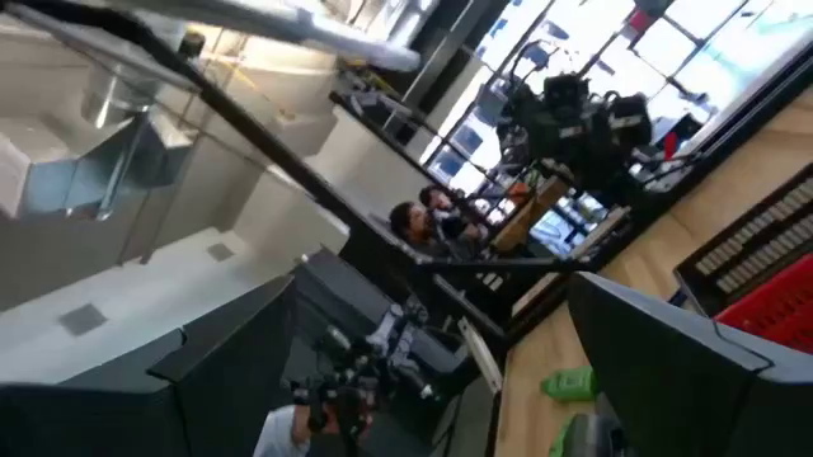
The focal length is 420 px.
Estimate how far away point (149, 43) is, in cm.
92.8
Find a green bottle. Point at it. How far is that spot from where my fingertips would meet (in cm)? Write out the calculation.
Where the fingertips would meet: at (446, 298), depth ≈ 10.9 cm
Green bottle: at (568, 386), depth ≈ 49.8 cm
Ahead = object depth − fingertip depth = 49.8 − 10.9 = 38.9 cm
Right of the fingertips ≈ 18.6 cm
Down from the fingertips ≈ 17.3 cm
Straight-line distance = √(ahead² + right² + down²) = √(38.9² + 18.6² + 17.3²) = 46.5 cm
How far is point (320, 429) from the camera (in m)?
0.750
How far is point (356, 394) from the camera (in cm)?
76.8
